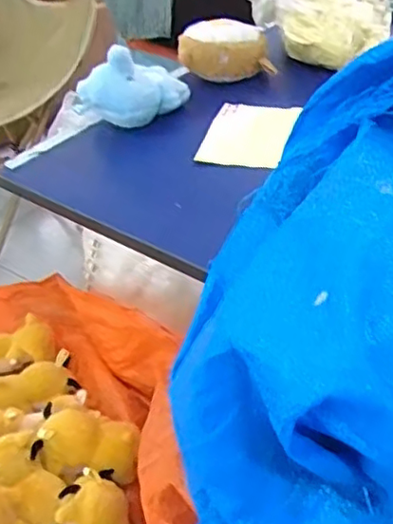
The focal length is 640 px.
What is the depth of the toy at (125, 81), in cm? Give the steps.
Edge pixels: (94, 68), (173, 111)
Physical size ≈ 9.8 cm
Size in pixels = √((173 − 94)² + (111 − 68)²) = 90 px
Depth = focal length × physical size ÷ size in pixels = 640 × 9.8 ÷ 90 = 69.7 cm
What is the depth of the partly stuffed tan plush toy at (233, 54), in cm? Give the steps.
Edge pixels: (177, 51), (267, 51)
Physical size ≈ 10.7 cm
Size in pixels = 267 − 177 = 90 px
Depth = focal length × physical size ÷ size in pixels = 640 × 10.7 ÷ 90 = 76.1 cm
